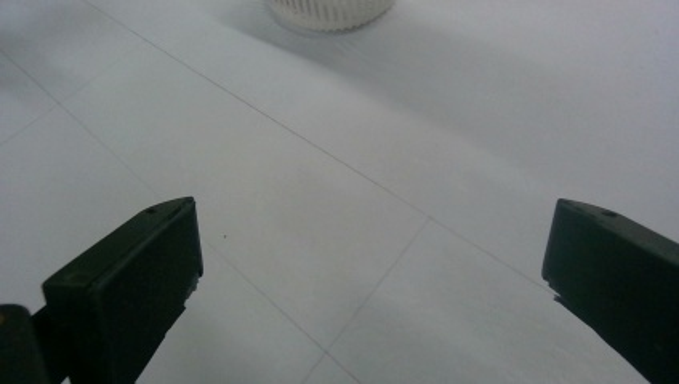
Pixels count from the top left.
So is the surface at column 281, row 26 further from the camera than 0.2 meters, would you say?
yes

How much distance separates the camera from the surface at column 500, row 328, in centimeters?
16.8 centimeters

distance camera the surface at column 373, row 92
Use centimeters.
25.3 centimeters

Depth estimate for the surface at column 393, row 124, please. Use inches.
9.3 inches

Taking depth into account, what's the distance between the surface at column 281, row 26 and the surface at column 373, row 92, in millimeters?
117 millimeters

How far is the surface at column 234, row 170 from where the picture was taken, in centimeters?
23.5 centimeters

